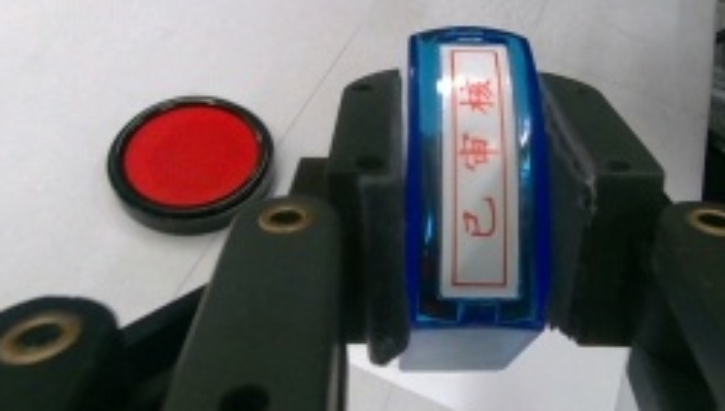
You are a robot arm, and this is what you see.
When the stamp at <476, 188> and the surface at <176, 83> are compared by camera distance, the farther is the surface at <176, 83>.
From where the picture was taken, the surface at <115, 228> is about 27.1 centimeters away.
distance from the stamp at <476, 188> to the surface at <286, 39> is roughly 26.6 centimeters
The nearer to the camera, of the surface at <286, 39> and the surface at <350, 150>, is the surface at <350, 150>.
